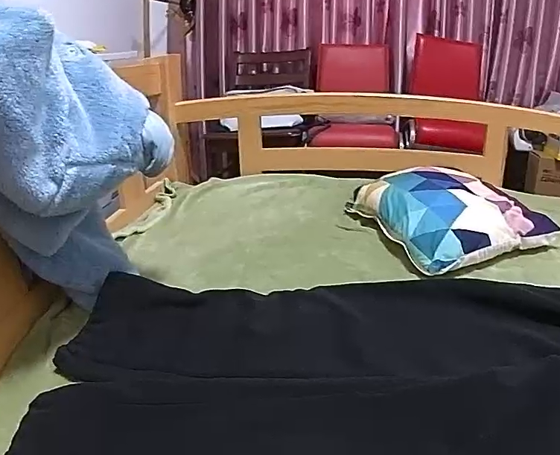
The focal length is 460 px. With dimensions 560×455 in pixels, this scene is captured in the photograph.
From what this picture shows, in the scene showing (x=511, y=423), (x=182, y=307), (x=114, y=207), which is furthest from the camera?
(x=114, y=207)

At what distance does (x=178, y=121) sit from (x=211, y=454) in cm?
101.8

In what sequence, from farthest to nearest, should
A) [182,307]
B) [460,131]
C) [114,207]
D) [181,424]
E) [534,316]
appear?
1. [460,131]
2. [114,207]
3. [182,307]
4. [534,316]
5. [181,424]

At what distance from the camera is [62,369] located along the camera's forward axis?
0.557 m

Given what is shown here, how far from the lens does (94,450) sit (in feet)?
1.379

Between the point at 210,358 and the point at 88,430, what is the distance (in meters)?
0.182

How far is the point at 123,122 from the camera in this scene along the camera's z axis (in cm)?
62.2

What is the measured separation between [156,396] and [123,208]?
25.78 inches

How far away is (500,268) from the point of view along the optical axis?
0.767 metres

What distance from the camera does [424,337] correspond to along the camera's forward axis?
0.574m

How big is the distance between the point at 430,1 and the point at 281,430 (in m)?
2.415

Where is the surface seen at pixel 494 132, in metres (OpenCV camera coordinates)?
(0.548, -0.281, 1.114)

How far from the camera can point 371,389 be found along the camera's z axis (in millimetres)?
462

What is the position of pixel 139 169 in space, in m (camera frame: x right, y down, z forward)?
(-0.209, -0.094, 0.662)

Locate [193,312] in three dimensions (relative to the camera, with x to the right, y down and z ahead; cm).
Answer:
(-13.1, 12.1, 67.1)

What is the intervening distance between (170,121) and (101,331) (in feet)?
2.460

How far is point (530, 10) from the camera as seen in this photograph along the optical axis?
2.117 metres

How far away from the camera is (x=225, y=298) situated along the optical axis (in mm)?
694

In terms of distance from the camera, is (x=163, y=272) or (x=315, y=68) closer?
(x=163, y=272)

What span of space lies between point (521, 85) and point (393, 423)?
2.469 m

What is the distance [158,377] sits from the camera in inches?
20.55

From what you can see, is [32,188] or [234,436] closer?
[234,436]
